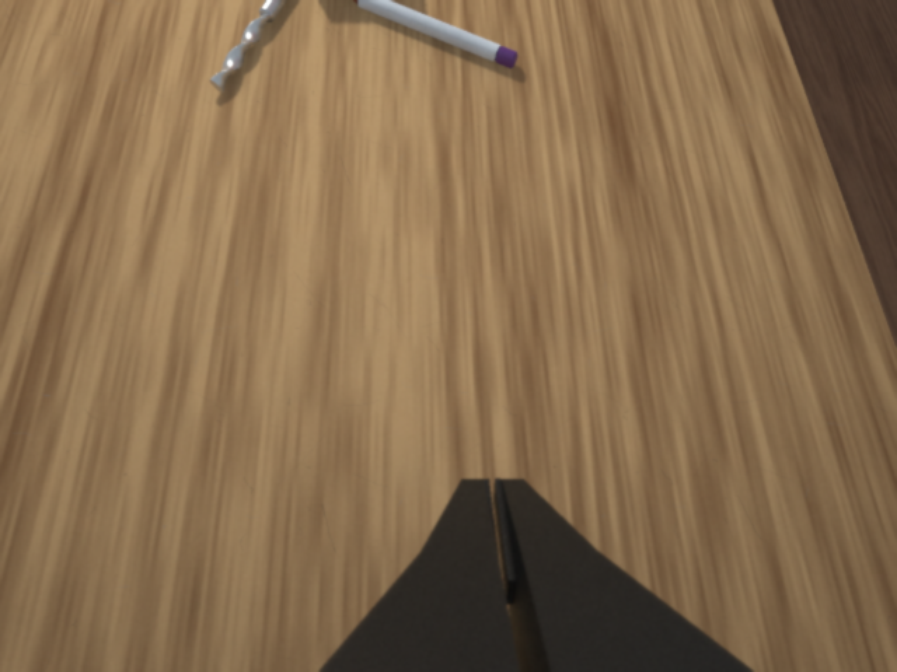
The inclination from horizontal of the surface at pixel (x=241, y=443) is 0 degrees.
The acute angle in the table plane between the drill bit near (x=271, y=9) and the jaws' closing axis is 70 degrees.
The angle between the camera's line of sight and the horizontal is 67 degrees.
